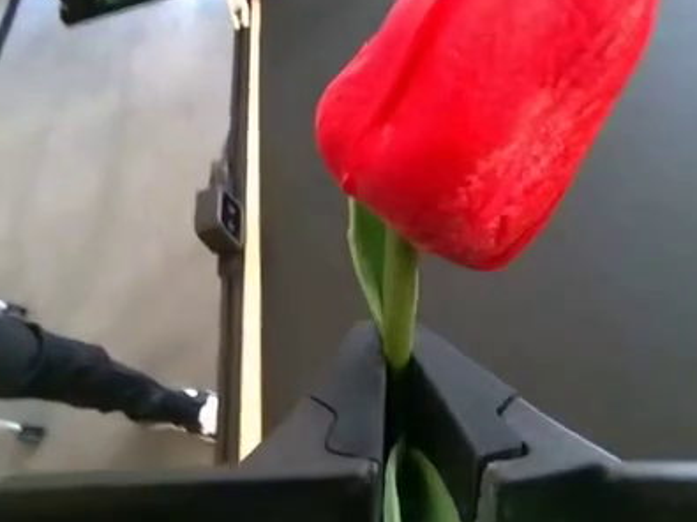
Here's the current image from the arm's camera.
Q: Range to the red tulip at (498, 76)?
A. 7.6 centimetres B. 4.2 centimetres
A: A
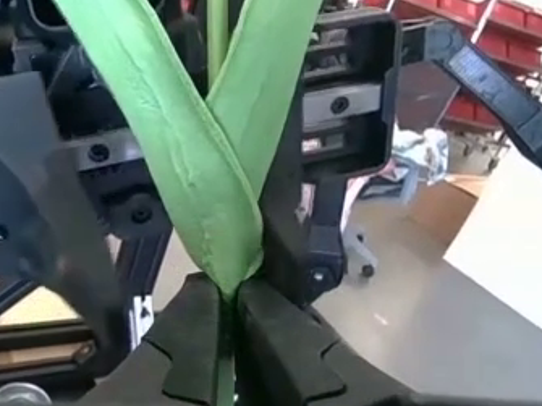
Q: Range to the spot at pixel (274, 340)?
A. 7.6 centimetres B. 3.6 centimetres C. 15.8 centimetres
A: A
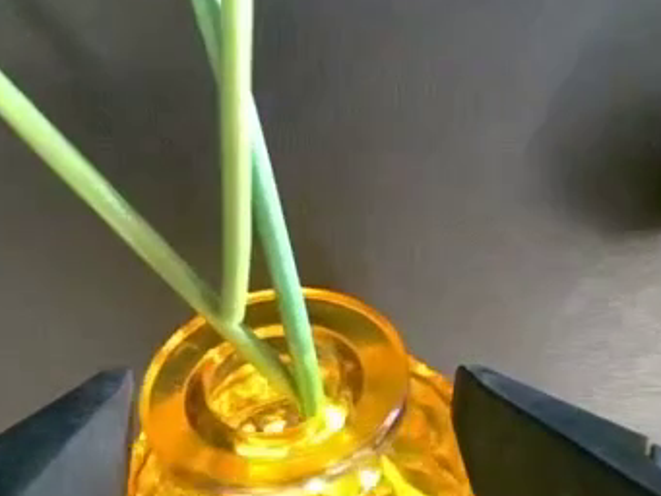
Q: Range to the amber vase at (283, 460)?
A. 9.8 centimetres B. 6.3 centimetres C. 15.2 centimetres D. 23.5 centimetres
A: A
